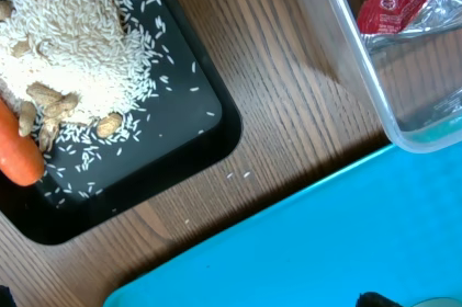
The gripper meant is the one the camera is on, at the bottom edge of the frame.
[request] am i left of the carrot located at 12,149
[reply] No.
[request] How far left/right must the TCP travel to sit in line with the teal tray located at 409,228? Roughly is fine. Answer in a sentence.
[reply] To line the gripper up with the teal tray located at 409,228, it needs to move 20 cm right.
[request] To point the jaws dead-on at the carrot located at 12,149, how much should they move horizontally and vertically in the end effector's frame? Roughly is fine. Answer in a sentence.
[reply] To line the gripper up with the carrot located at 12,149 in its own frame, it should move 12 cm left and 2 cm down.
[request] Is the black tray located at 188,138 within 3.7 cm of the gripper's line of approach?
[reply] Yes.
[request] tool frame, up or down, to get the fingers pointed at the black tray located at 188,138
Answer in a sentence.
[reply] In the gripper's frame, pointing straight at the black tray located at 188,138 requires the gripper to move down.
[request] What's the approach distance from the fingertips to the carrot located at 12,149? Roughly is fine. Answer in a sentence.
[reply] Along where the gripper points, the separation between its tips and the carrot located at 12,149 is 17 cm.
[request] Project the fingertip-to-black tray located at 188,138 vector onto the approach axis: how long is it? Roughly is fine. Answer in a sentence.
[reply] Projected onto the approach axis, the distance from the fingertips to the black tray located at 188,138 comes to 19 cm.
